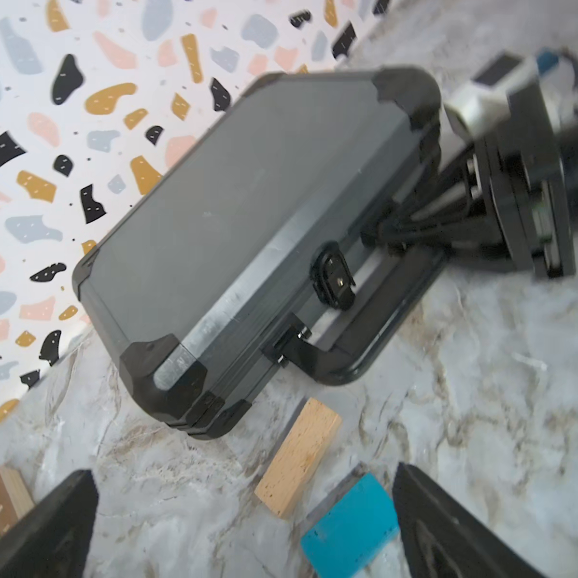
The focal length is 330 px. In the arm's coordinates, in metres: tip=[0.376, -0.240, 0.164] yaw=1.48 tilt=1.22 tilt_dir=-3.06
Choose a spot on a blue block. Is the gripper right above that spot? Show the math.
Blue block: pixel (345, 540)
Spot straight below the gripper: (345, 541)
Error right in the picture ≈ 0.000 m
Error up in the picture ≈ 0.001 m
Picture right, in the arm's axes = (cos(yaw), sin(yaw)) = (cos(1.48), sin(1.48)) = (0.091, 0.996)
Picture up, in the arm's axes = (-sin(yaw), cos(yaw)) = (-0.996, 0.091)
Move = error right × picture right + error up × picture up = 0.000 × (0.091, 0.996) + 0.001 × (-0.996, 0.091) = (-0.001, 0.000) m
Target = tip + move = (0.376, -0.240) + (-0.001, 0.000) = (0.375, -0.240) m
Distance to move = √((-0.001)² + 0.000²) = 0.001 m
Lined up (within 0.02 m)? 0.001 < 0.02, so yes
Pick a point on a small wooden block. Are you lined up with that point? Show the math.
Small wooden block: pixel (313, 431)
Spot straight below the gripper: (345, 541)
Error right in the picture ≈ -0.011 m
Error up in the picture ≈ 0.060 m
Picture right, in the arm's axes = (cos(yaw), sin(yaw)) = (cos(1.48), sin(1.48)) = (0.091, 0.996)
Picture up, in the arm's axes = (-sin(yaw), cos(yaw)) = (-0.996, 0.091)
Move = error right × picture right + error up × picture up = -0.011 × (0.091, 0.996) + 0.060 × (-0.996, 0.091) = (-0.061, -0.005) m
Target = tip + move = (0.376, -0.240) + (-0.061, -0.005) = (0.315, -0.245) m
Distance to move = √((-0.061)² + (-0.005)²) = 0.061 m
Lined up (within 0.02 m)? 0.061 ≥ 0.02, so no
